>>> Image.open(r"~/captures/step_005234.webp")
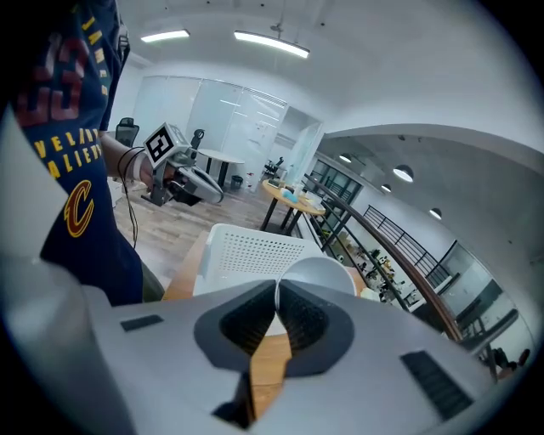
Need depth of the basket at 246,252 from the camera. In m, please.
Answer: 0.40
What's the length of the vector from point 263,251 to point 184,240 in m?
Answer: 1.29
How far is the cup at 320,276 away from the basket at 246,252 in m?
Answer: 0.32
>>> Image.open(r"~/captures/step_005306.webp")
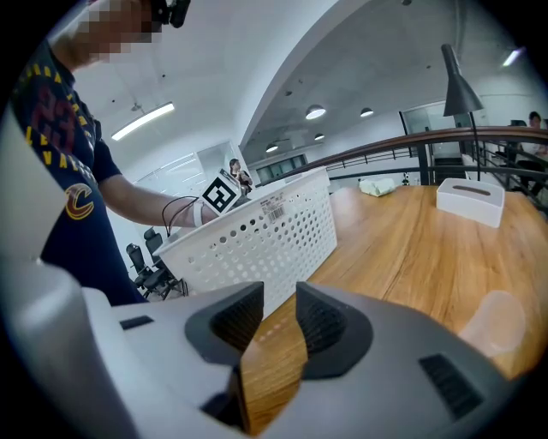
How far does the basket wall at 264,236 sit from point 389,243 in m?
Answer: 0.30
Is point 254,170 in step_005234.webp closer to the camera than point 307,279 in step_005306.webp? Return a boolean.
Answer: False
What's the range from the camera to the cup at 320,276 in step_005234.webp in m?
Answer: 0.12
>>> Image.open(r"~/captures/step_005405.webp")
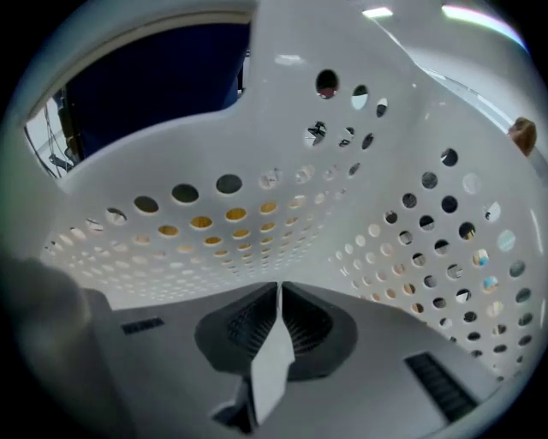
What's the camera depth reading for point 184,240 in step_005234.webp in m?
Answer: 1.24
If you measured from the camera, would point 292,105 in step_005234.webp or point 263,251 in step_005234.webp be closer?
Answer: point 263,251 in step_005234.webp
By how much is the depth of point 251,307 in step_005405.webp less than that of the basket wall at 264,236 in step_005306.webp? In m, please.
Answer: 0.12
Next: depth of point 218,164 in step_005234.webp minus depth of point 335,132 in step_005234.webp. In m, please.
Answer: 0.50
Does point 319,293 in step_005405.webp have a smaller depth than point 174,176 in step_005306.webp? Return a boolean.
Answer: True
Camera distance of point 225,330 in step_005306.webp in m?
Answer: 0.06
